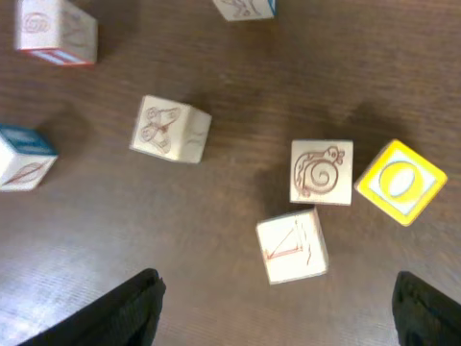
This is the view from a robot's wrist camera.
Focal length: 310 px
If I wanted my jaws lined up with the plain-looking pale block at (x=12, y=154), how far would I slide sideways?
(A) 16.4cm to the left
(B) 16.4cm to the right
(A) 16.4cm to the left
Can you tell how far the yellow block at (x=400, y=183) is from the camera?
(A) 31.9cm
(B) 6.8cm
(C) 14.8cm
(C) 14.8cm
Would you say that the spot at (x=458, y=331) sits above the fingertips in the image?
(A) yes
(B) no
(B) no
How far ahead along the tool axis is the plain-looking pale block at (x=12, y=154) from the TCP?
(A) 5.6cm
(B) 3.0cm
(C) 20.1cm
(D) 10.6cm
(D) 10.6cm
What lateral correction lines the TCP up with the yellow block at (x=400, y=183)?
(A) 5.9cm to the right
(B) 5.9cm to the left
(A) 5.9cm to the right
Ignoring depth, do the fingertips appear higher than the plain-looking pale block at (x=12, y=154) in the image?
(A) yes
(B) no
(B) no
